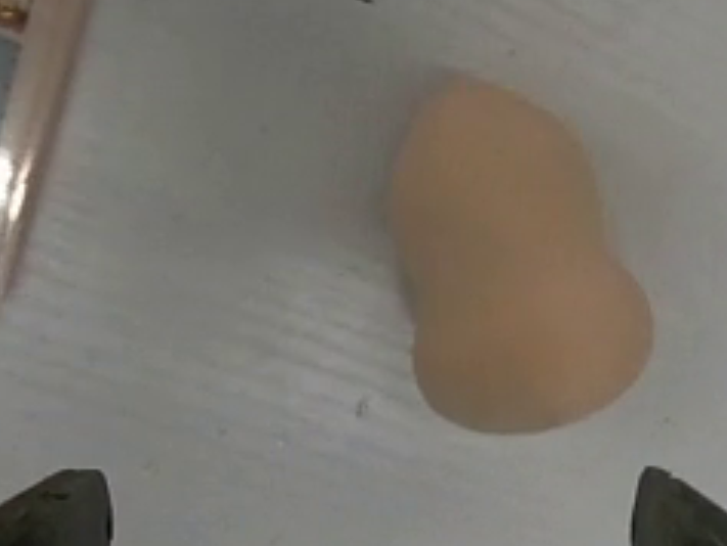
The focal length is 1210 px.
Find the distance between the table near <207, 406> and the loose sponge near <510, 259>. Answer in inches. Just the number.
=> 2.7
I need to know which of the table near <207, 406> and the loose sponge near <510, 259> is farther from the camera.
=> table
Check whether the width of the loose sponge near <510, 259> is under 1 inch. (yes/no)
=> no
